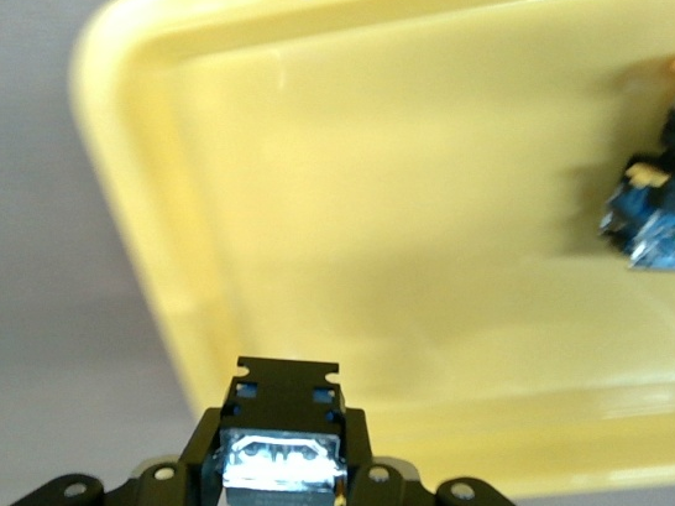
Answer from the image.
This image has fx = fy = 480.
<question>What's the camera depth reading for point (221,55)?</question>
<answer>18.2 cm</answer>
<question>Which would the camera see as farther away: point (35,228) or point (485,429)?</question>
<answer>Point (485,429)</answer>
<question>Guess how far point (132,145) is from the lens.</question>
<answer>16.9 cm</answer>
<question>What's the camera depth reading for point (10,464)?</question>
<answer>28.9 cm</answer>
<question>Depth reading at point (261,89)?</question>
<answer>19.0 cm</answer>
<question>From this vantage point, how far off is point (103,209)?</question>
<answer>21.2 cm</answer>
